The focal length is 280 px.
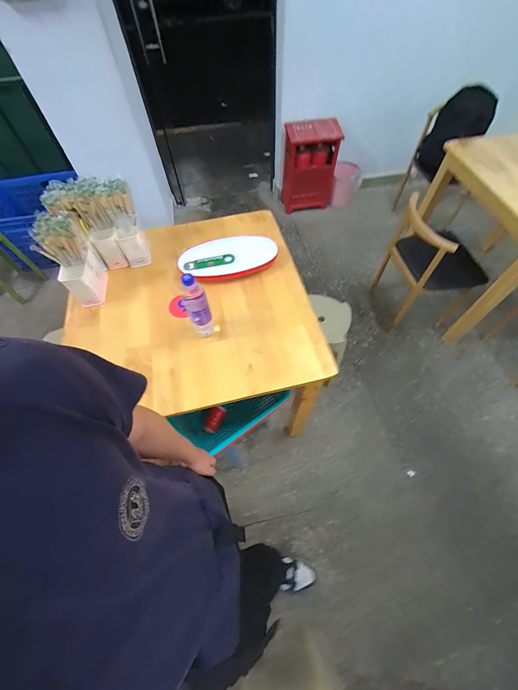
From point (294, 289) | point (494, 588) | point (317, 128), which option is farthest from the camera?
point (317, 128)

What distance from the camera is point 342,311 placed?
125.1cm

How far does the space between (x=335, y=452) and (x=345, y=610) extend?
1.881 feet

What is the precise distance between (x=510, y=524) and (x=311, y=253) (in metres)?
1.80

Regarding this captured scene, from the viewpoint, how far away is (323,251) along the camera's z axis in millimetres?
2094

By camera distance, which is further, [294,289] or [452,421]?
[452,421]

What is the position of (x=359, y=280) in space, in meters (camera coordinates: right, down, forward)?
(0.667, -0.431, 1.887)

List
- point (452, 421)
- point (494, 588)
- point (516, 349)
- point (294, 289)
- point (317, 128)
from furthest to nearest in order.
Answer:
point (317, 128)
point (516, 349)
point (452, 421)
point (494, 588)
point (294, 289)

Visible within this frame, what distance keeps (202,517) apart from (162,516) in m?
0.14

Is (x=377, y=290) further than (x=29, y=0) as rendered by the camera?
Yes

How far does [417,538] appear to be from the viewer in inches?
46.85

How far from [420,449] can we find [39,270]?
2615 mm

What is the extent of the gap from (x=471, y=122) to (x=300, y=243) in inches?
46.18

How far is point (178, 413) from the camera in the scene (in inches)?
29.67

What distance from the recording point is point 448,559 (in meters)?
1.15

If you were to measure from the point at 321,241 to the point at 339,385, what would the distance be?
1164 mm

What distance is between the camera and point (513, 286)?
120.3 centimetres

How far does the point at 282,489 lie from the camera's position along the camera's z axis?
4.280 feet

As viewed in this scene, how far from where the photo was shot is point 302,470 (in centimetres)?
133.3

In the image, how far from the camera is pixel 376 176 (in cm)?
235.3

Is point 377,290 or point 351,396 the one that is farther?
point 377,290

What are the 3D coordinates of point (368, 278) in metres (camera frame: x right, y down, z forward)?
(0.712, -0.433, 1.855)

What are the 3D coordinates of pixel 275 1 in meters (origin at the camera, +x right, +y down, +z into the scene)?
(0.090, -1.882, 1.555)
